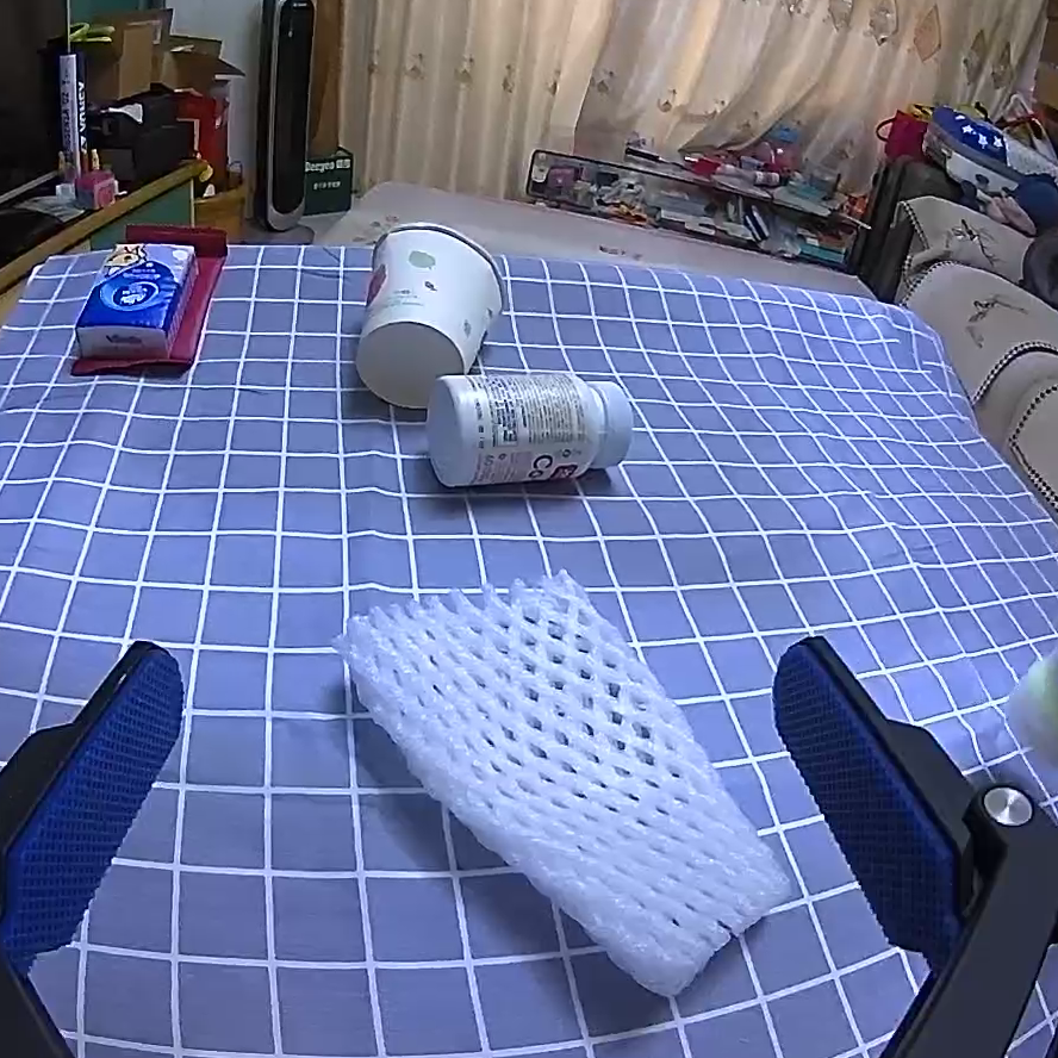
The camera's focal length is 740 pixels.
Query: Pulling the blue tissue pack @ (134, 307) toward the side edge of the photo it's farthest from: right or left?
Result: right
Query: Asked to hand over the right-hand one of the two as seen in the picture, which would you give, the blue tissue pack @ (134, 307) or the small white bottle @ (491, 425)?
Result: the small white bottle
